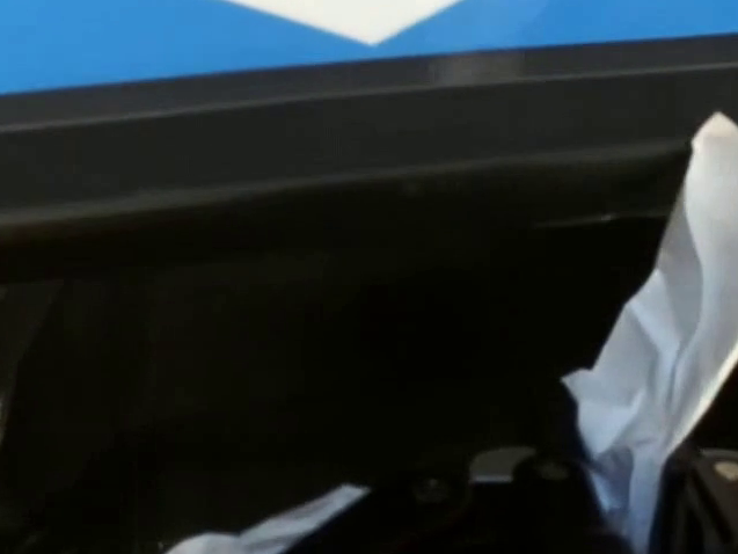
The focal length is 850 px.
Prompt: What's the distance between the surface at [60, 131] and the surface at [567, 461]?
Response: approx 3.8 inches

Prompt: distance the surface at [239, 256] and the surface at [576, 88]
Response: Just about 2.6 inches.

Prompt: Is the surface at [599, 4] nearer the camera than the surface at [587, 540] is?
Response: No.

Prompt: The surface at [60, 191] — depth?
Response: Close to 5.4 inches.

Prompt: Please report the distance between the lens and the surface at [239, 256].
Response: Looks like 5.9 inches.

Prompt: For this image, is the surface at [576, 88] less than 2.9 inches away from the camera?
Response: No.

Prompt: the camera and the surface at [60, 131] less than 10 inches apart?
Response: Yes.

Prompt: What distance separates the surface at [587, 540] from the surface at [60, 191]?
Response: Close to 3.7 inches.

